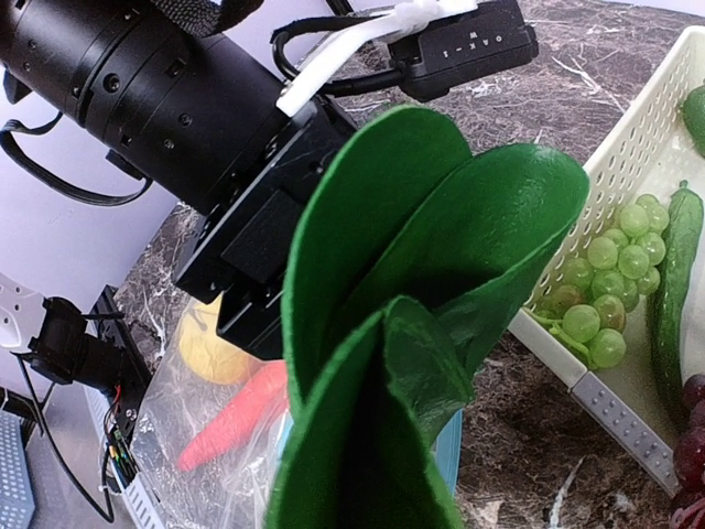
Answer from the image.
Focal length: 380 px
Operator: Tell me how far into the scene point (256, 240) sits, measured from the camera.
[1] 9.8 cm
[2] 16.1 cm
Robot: [1]
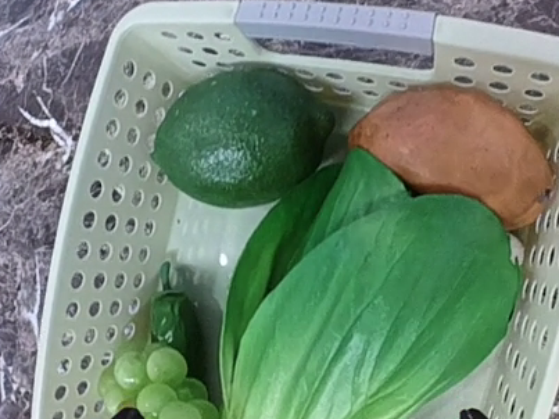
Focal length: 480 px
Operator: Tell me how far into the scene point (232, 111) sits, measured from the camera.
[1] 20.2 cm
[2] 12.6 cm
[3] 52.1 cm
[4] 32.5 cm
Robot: [1]
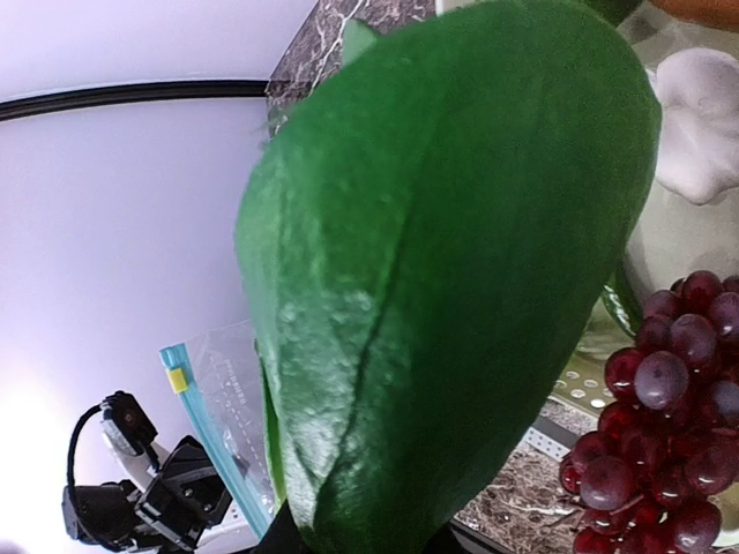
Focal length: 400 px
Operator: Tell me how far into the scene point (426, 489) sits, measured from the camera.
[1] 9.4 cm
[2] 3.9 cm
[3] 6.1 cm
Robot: [3]
